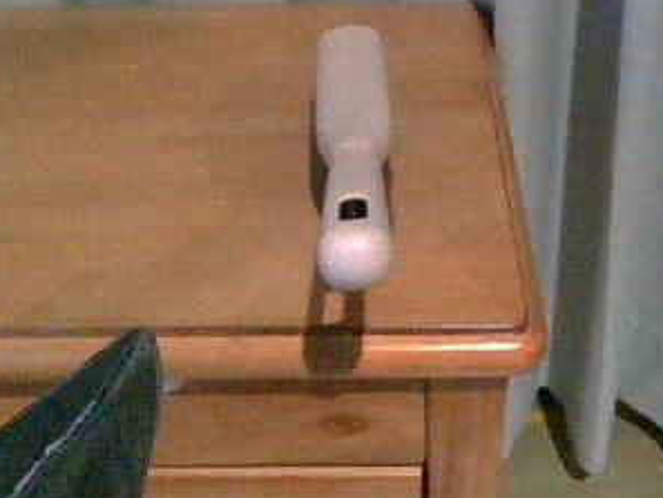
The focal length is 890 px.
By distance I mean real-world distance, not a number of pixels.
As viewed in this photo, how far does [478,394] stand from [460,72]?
0.27m

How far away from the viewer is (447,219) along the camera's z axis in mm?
472

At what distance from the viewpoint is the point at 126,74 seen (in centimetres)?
64.7

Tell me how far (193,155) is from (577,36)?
13.91 inches

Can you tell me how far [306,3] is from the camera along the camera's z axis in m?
0.74

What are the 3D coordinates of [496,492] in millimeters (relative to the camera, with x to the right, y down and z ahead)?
(87, 127, 473)

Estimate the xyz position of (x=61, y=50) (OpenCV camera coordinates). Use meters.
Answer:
(-0.204, -0.152, 0.693)

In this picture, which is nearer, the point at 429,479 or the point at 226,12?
the point at 429,479

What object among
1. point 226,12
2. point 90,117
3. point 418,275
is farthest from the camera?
point 226,12

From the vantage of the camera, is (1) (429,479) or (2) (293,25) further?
(2) (293,25)

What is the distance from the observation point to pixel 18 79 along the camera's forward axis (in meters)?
0.66

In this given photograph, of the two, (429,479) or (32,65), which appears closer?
(429,479)

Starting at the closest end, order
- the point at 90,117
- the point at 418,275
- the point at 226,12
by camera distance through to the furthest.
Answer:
1. the point at 418,275
2. the point at 90,117
3. the point at 226,12

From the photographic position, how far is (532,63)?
0.69m

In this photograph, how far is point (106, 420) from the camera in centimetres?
9.1

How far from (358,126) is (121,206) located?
0.525 ft

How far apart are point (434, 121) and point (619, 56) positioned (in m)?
0.20

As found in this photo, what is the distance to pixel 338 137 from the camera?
0.41 meters

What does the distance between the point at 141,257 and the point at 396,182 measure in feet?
0.47

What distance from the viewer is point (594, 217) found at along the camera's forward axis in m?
0.78

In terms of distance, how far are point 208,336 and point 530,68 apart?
38.9 cm

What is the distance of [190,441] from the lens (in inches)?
17.86

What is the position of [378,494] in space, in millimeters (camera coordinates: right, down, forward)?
(26, 127, 476)
